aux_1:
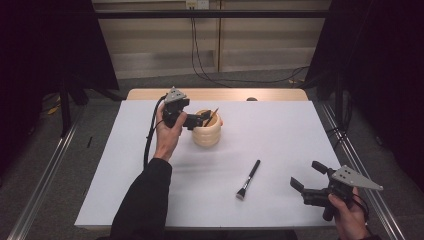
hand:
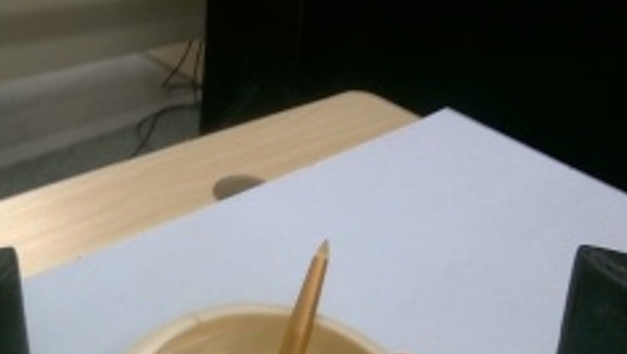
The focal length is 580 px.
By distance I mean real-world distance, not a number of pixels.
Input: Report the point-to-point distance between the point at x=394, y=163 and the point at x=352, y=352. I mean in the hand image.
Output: 12.6 inches
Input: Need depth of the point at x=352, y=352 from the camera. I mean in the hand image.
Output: That's 6.7 inches.
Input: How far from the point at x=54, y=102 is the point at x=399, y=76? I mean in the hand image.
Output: 42.6 inches or so.
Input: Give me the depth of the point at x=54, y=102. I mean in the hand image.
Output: The camera is 68.1 inches from the point at x=54, y=102.
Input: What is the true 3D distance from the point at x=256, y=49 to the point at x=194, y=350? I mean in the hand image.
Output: Roughly 52.5 inches.
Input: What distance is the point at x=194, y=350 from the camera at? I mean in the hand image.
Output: I'd say 6.5 inches.
